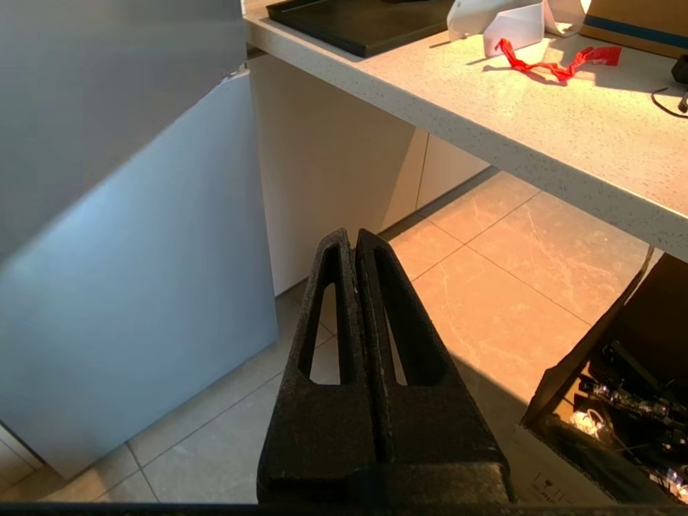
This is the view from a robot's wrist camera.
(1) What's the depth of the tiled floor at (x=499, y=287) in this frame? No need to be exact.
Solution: 57 inches, roughly.
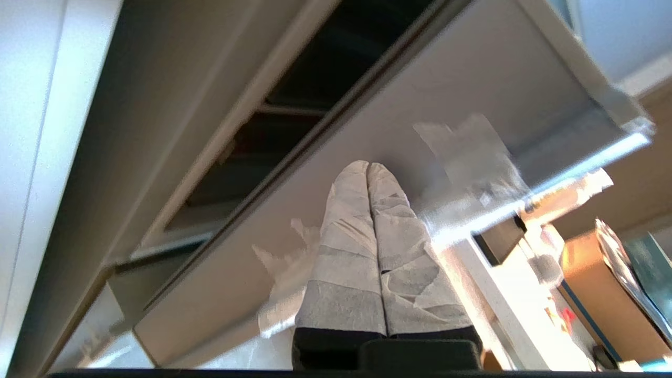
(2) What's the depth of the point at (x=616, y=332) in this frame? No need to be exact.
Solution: 35 inches, roughly.
